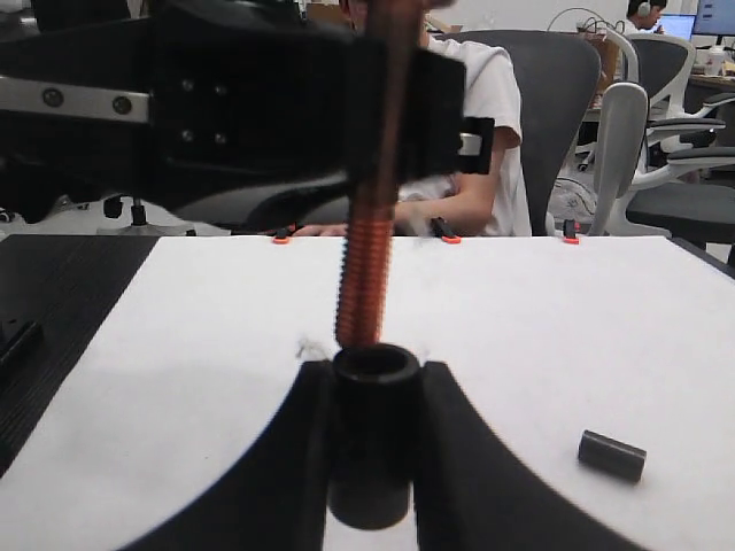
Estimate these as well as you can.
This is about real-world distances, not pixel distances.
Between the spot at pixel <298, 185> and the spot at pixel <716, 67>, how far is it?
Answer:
That's roughly 396.0 cm.
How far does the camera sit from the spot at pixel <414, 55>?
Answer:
Maybe 8.9 cm.
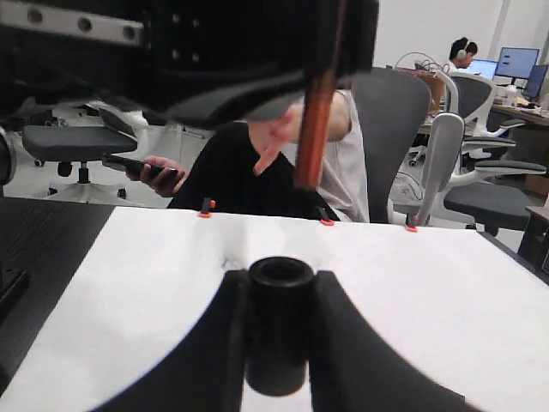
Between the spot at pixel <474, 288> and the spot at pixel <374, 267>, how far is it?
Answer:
That's roughly 12.5 cm.
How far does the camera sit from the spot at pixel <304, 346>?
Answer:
Maybe 10.6 cm.
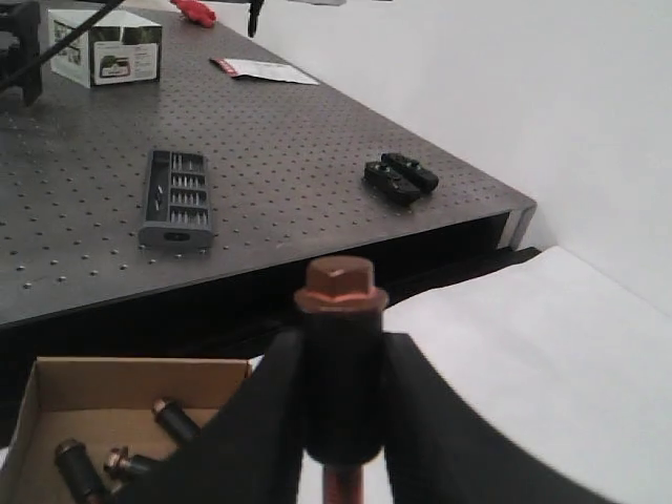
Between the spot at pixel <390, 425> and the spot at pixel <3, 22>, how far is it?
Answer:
That's roughly 70.7 cm.
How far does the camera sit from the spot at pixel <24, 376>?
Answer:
Maybe 39.5 cm.
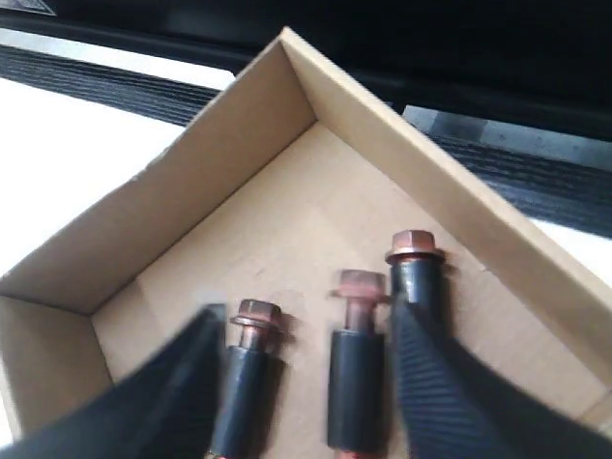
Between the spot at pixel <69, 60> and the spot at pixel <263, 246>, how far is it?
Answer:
That's roughly 21.5 cm.
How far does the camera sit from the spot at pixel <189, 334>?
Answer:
Maybe 9.7 cm.
